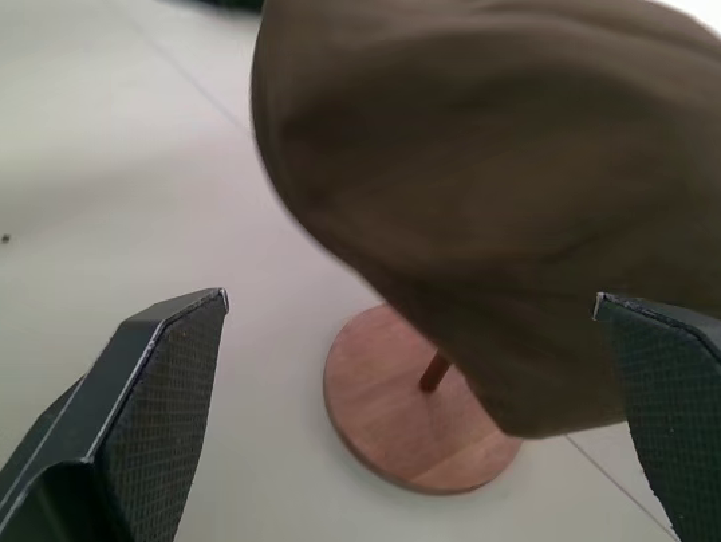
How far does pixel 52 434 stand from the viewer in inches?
2.33

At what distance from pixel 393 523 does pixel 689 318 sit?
0.267 metres

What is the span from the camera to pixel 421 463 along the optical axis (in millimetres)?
326

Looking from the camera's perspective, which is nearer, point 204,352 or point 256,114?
point 204,352

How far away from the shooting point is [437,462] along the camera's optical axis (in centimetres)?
32.9

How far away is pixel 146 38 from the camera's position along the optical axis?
1.813 feet

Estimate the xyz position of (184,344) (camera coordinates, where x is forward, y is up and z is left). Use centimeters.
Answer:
(8.0, -1.1, 2.7)

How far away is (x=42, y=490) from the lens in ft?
0.177

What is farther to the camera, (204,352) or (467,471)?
(467,471)

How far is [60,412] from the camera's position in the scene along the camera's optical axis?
0.062m

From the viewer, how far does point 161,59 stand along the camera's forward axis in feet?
1.757

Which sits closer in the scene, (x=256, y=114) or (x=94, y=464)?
(x=94, y=464)

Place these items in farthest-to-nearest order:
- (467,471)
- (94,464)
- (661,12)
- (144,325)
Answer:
1. (467,471)
2. (661,12)
3. (144,325)
4. (94,464)

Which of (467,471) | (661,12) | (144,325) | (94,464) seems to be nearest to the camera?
(94,464)

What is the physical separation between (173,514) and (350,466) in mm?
262

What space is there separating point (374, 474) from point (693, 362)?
0.895 feet

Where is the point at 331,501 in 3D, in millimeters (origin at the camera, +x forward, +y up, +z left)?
(307, -135, 17)

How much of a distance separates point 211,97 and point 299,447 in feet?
1.171

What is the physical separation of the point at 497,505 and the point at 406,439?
70 millimetres

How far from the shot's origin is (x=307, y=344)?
14.46 inches

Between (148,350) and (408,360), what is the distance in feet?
1.014

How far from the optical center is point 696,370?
0.077 m

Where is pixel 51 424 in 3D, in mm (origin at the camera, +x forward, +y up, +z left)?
(61, -18, 37)
